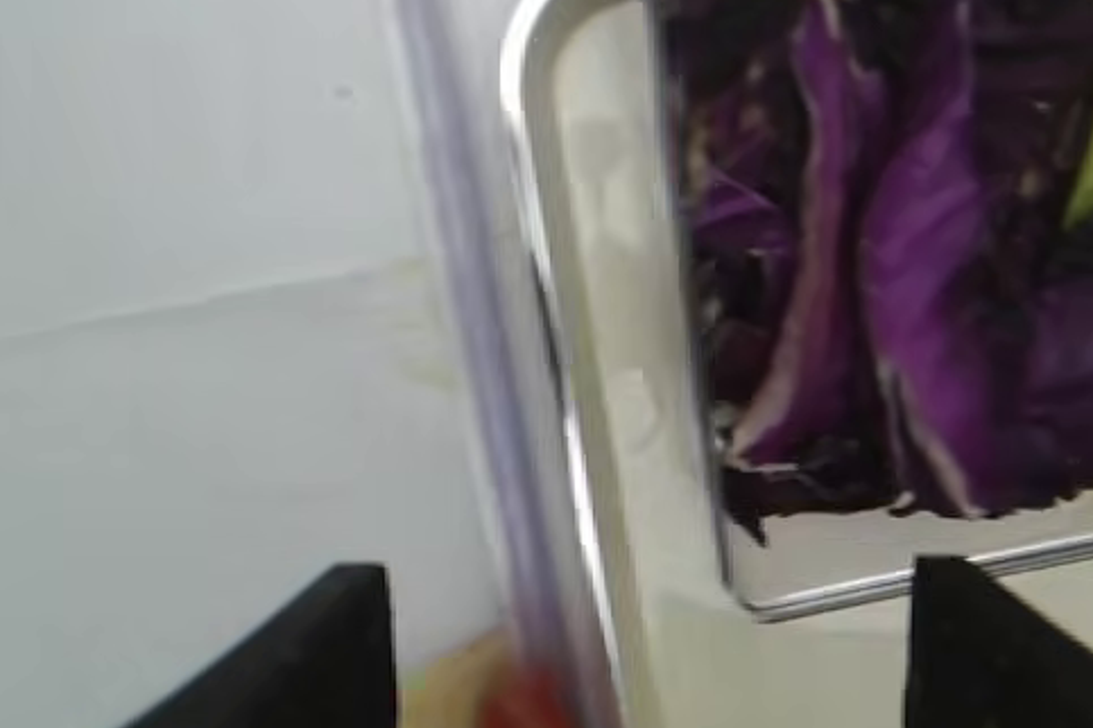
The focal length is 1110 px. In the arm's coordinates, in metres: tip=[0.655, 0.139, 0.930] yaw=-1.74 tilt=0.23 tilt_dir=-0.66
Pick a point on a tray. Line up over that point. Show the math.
Tray: pixel (594, 175)
Where the gripper would land: (577, 404)
Offset right in the image ≈ 0.004 m
Offset up in the image ≈ 0.053 m
Image right, in the arm's axes = (cos(yaw), sin(yaw)) = (cos(-1.74), sin(-1.74)) = (-0.168, -0.986)
Image up, in the arm's axes = (-sin(yaw), cos(yaw)) = (0.986, -0.168)
Move = offset right · image right + offset up · image up = 0.004 · (-0.168, -0.986) + 0.053 · (0.986, -0.168) = (0.052, -0.013) m
Goal = tip + move = (0.655, 0.139) + (0.052, -0.013) = (0.707, 0.126) m
Length of the move = √(0.052² + (-0.013)²) = 0.054 m
Lined up before moving (within 0.02 m)? 0.054 ≥ 0.02, so no
